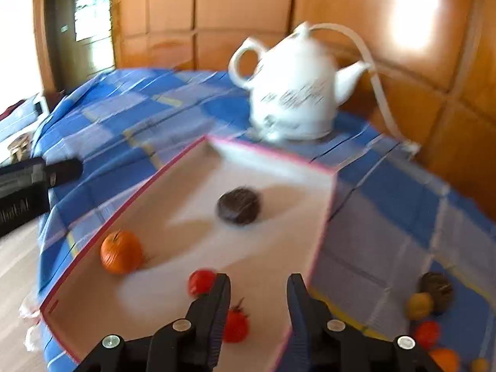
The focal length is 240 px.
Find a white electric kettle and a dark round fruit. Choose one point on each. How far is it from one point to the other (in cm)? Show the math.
White electric kettle: at (294, 90), depth: about 31.1 cm
Dark round fruit: at (238, 206), depth: about 23.1 cm
Difference across the image: about 19.0 cm
Depth difference = 31.1 - 23.1 = 8.0 cm
Total distance = sqrt(difference across the image^2 + depth difference^2) = sqrt(19.0^2 + 8.0^2) = 20.6 cm
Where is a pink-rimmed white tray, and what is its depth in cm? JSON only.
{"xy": [323, 218], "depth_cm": 22.7}
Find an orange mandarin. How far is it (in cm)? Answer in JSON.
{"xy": [120, 251], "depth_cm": 17.4}
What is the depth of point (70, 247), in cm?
20.5
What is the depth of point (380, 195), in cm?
29.7
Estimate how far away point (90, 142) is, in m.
0.365
